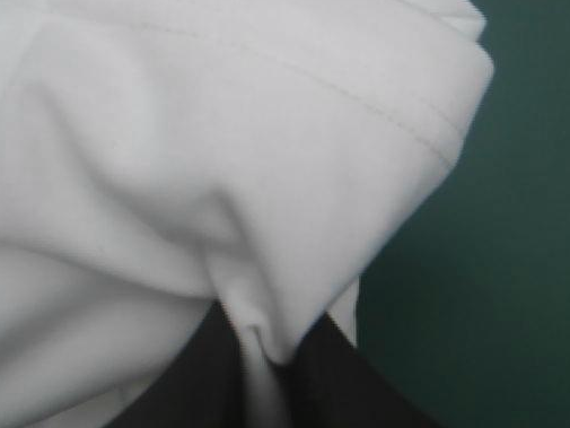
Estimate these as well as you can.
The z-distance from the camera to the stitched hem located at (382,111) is 9.9 cm.
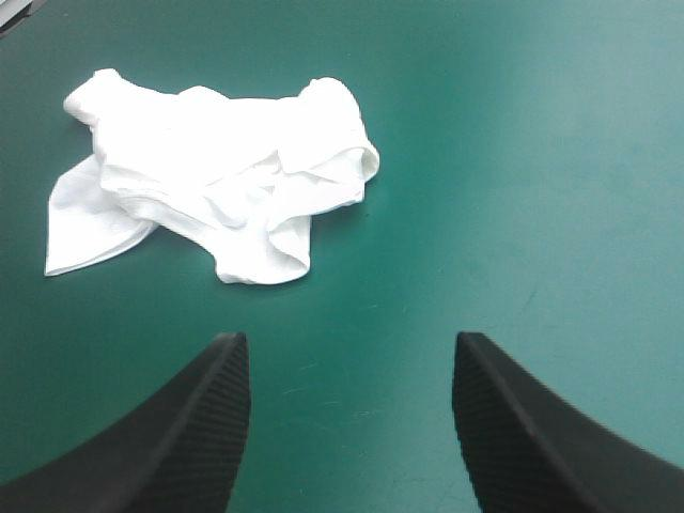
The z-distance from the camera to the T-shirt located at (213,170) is 49.9 cm.
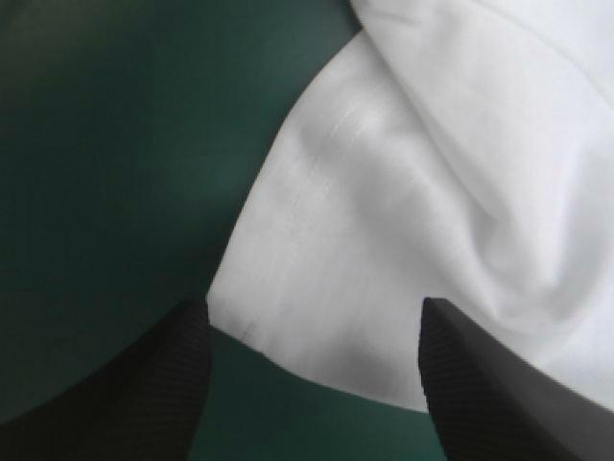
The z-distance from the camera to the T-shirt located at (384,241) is 14.3 cm.
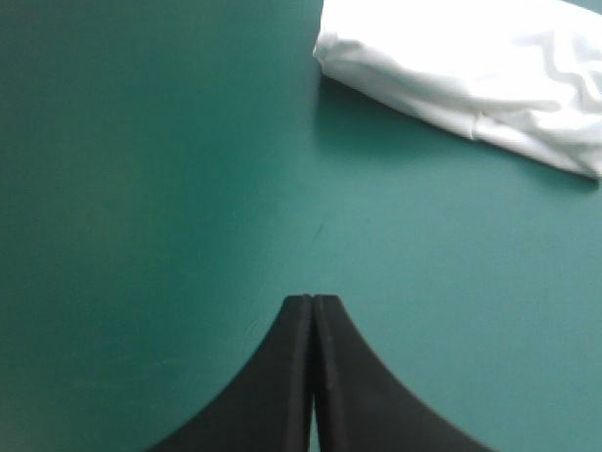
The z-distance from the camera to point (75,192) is 39.3 cm.
